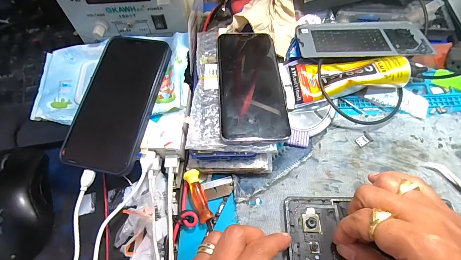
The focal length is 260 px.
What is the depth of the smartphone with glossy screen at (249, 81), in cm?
30.0
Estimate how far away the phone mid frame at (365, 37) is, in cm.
33.5
